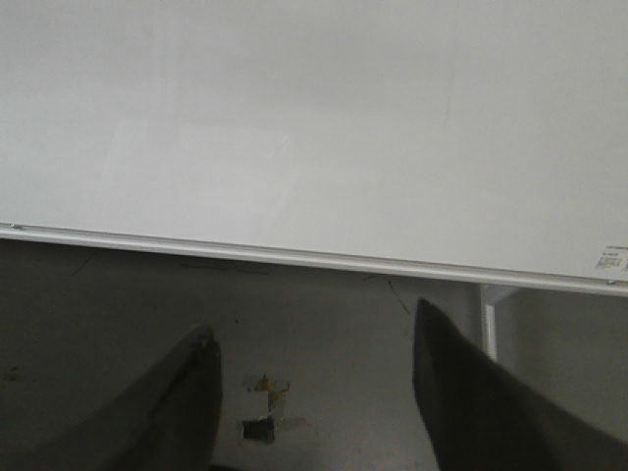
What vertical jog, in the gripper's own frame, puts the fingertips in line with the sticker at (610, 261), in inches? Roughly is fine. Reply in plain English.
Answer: Move 4in down.
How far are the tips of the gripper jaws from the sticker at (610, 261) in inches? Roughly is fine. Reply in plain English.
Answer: The gap is 14in.
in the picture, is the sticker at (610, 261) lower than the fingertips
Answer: No.
